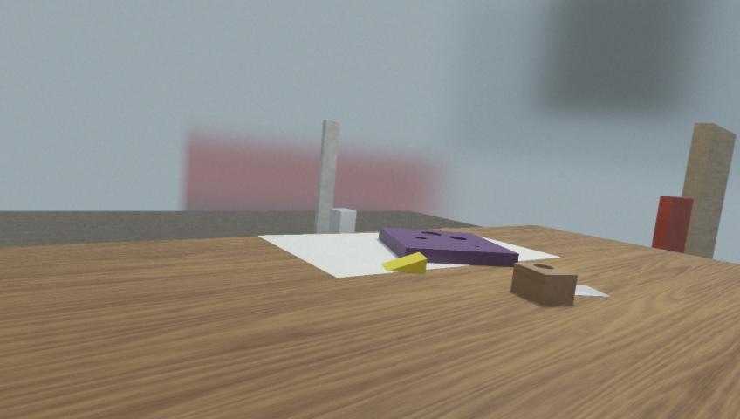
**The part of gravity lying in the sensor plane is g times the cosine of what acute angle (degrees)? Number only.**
7

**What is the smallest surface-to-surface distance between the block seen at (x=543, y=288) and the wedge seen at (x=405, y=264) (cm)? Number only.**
12.7

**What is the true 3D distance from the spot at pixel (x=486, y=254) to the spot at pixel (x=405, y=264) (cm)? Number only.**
18.0

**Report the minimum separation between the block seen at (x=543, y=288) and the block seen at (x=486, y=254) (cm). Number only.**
13.2

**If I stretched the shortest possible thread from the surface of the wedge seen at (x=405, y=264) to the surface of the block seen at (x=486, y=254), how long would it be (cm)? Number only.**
2.3

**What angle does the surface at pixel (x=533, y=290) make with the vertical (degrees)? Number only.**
0

